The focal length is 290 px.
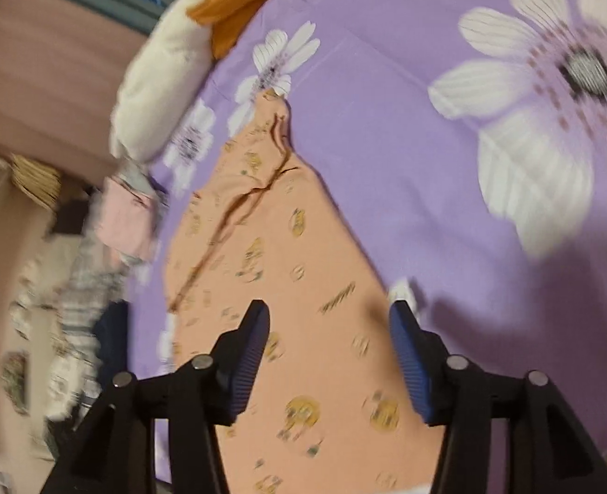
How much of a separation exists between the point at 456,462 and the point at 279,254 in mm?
220

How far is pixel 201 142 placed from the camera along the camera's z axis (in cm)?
60.9

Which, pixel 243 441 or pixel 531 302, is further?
pixel 243 441

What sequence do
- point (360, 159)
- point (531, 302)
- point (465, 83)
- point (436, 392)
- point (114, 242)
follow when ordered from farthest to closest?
point (114, 242) > point (360, 159) > point (465, 83) > point (531, 302) > point (436, 392)

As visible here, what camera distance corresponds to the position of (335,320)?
186 mm

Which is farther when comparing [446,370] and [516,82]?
[516,82]

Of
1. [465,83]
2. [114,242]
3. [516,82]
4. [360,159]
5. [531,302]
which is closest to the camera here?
[531,302]

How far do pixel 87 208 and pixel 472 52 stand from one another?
1.83 meters

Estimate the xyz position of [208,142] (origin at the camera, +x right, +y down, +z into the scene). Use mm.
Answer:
(-209, -220, 563)

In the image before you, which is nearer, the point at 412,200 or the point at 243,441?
the point at 412,200

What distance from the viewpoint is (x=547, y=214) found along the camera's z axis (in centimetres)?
10.2

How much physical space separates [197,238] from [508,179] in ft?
1.35

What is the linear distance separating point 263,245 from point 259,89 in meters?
0.32

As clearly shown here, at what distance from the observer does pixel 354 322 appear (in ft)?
0.57

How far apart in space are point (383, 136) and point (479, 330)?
153 mm

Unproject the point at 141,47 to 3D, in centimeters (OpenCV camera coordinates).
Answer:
(-82.7, -94.4, 97.4)

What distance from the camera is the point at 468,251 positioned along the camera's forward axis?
133 millimetres

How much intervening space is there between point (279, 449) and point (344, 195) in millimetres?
212

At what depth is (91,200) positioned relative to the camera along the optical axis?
1.35m

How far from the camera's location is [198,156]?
1.964 feet

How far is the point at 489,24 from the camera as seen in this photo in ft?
0.46

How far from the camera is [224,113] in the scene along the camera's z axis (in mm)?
541

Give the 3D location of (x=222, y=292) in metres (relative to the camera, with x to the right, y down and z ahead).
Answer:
(-0.093, 0.052, 0.316)
